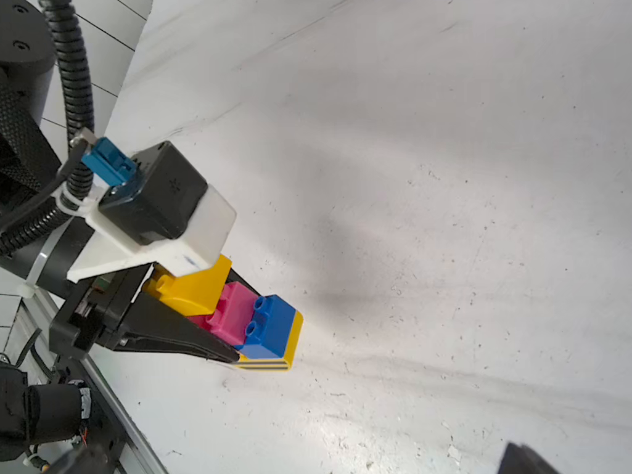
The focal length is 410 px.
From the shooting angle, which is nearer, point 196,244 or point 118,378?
point 196,244

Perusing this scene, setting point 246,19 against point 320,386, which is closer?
point 320,386

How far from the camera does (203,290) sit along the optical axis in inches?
9.62

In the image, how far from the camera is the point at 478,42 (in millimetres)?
312

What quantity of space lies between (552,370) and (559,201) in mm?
94

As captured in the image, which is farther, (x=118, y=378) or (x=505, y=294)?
(x=118, y=378)

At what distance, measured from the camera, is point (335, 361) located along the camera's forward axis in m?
0.330

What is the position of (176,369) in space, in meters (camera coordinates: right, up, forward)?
(-0.151, -0.132, 0.440)

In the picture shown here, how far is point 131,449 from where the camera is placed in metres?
0.462

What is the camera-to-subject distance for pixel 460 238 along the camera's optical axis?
29.2cm

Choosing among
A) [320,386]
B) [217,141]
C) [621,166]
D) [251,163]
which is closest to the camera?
[621,166]

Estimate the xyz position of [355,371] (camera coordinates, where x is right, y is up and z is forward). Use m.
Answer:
(0.029, -0.096, 0.318)

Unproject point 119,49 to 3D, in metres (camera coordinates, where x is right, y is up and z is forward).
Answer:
(-0.339, 0.301, 0.698)

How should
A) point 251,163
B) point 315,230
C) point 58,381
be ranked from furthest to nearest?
point 58,381
point 251,163
point 315,230

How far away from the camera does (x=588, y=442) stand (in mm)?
231

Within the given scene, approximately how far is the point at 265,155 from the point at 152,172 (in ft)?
0.885

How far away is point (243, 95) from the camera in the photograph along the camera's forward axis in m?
0.463

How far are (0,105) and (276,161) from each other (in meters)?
0.256

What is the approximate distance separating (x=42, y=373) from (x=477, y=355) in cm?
63.7

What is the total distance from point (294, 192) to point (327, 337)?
13.0 cm

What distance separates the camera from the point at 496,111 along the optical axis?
0.295m

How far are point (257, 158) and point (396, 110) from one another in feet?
0.512

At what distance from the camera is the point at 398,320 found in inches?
12.07
